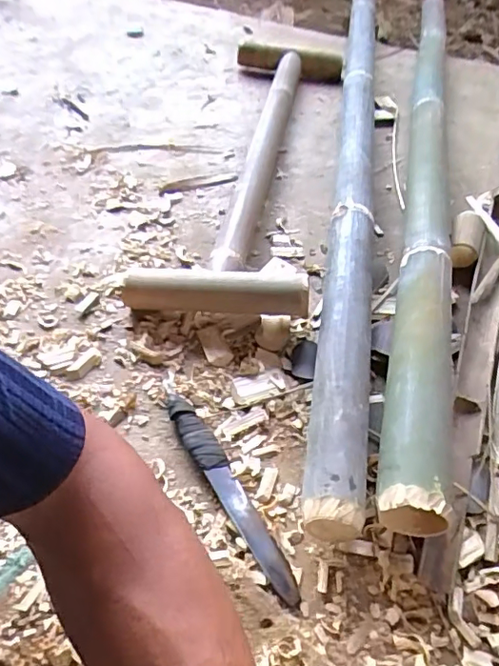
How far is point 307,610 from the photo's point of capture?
1.641ft

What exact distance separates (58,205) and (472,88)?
916 mm

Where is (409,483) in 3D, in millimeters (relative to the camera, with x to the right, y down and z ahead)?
(151, 143, 501)

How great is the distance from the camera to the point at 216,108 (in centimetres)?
109.7

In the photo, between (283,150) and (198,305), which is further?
(283,150)

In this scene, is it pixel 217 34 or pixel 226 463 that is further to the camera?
pixel 217 34

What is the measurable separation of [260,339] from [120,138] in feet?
1.75

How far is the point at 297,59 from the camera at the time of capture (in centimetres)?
112.3

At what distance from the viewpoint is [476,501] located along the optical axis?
1.848 feet

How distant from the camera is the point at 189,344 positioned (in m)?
0.70

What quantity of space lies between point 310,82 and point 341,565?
1.00 meters

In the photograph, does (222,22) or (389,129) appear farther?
(222,22)

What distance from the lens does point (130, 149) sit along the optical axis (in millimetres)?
966

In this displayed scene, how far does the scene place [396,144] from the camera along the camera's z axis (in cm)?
103.5

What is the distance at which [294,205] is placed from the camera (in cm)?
90.0

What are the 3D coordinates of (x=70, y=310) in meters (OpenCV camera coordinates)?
(-0.242, -0.031, 0.721)

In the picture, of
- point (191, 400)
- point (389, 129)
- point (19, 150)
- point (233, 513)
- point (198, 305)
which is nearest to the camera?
point (233, 513)

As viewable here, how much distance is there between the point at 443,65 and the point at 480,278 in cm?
67.2

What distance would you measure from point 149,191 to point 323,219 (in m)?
0.29

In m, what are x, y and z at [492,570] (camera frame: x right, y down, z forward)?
(0.242, 0.236, 0.522)

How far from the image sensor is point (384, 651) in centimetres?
47.9

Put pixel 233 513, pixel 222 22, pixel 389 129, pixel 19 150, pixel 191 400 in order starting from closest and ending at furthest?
pixel 233 513 → pixel 191 400 → pixel 19 150 → pixel 389 129 → pixel 222 22

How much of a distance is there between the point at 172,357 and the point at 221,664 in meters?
0.47
